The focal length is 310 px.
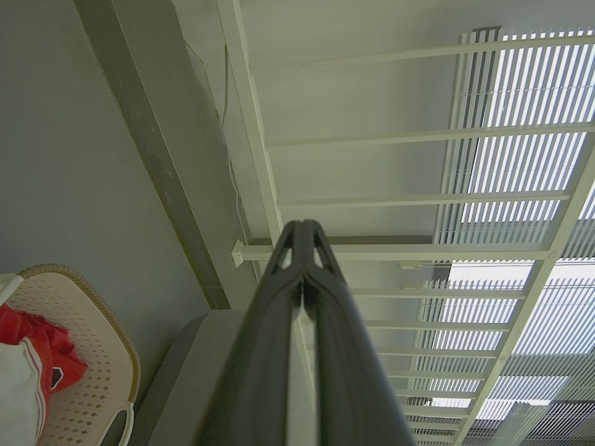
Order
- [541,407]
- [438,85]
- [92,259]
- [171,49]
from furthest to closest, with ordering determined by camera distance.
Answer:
[541,407] > [438,85] > [171,49] > [92,259]

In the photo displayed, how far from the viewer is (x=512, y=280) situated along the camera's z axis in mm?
1082

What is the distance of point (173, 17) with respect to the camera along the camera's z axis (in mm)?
701

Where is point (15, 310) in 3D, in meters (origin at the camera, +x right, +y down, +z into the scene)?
(-0.393, 0.122, 0.399)

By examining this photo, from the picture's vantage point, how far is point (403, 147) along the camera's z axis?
994 millimetres

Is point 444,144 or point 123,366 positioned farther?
point 444,144

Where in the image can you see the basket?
[100,346]

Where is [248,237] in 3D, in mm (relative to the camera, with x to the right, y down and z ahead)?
(-189, 56, 1173)

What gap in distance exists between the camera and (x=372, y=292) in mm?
1109

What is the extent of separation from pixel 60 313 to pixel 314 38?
85.3cm

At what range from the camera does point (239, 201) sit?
1.10m

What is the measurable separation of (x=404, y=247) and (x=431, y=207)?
219 mm

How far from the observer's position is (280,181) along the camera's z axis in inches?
44.52

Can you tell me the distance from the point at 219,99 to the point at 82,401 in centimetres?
81.8

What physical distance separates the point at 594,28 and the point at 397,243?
82.9cm

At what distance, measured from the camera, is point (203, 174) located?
0.84 metres

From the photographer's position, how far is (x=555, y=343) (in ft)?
4.53

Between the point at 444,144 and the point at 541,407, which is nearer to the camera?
the point at 444,144
